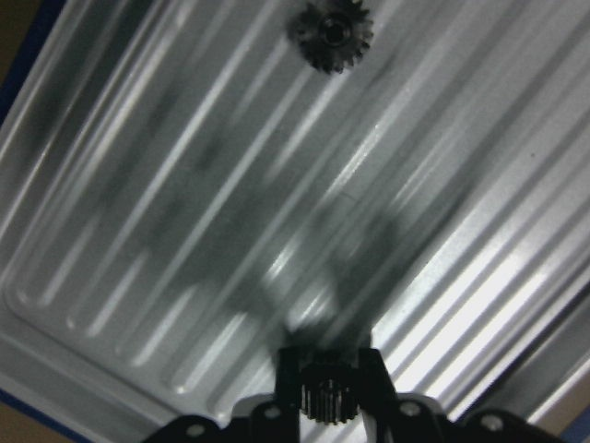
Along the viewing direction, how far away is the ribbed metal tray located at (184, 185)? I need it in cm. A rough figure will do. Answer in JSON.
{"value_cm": 14}
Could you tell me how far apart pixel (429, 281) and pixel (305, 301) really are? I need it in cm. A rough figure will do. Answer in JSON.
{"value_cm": 4}
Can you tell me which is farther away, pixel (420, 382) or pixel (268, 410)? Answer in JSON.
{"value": "pixel (420, 382)"}
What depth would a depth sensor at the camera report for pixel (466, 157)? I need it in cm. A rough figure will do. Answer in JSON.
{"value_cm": 14}
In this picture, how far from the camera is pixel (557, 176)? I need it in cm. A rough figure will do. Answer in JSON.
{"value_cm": 14}
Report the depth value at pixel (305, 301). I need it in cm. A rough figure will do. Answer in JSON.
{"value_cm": 15}
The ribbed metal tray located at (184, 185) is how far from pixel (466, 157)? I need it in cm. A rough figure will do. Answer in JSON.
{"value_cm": 9}
